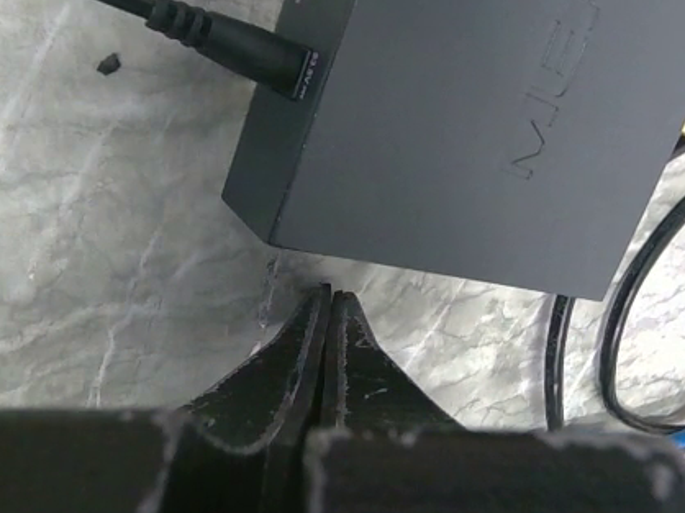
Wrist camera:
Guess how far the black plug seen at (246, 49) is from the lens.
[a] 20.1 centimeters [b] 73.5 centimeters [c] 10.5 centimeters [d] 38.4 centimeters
c
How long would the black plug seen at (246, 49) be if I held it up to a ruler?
2.7 centimeters.
